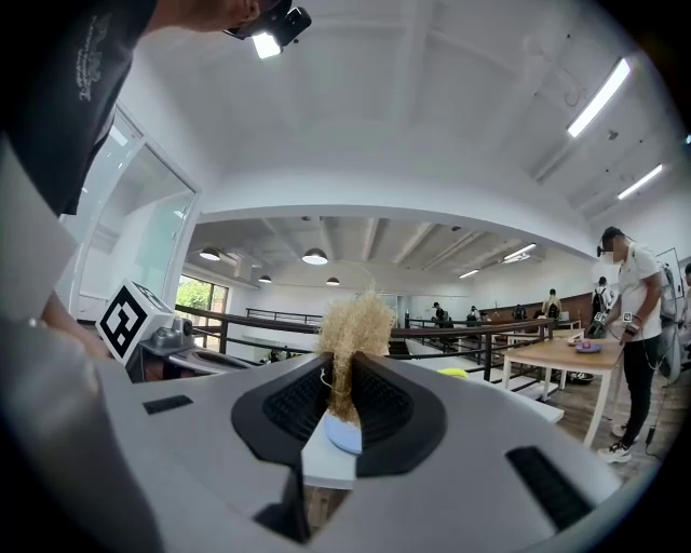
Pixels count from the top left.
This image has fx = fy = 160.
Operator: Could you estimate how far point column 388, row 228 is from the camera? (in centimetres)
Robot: 495.3 centimetres
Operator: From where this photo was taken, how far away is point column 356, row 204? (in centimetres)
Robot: 161.6 centimetres
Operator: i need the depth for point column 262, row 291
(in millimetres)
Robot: 6383 millimetres
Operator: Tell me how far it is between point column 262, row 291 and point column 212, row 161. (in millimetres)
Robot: 5485 millimetres
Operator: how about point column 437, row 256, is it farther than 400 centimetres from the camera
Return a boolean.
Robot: True
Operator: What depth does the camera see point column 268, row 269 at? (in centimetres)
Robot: 654.4 centimetres
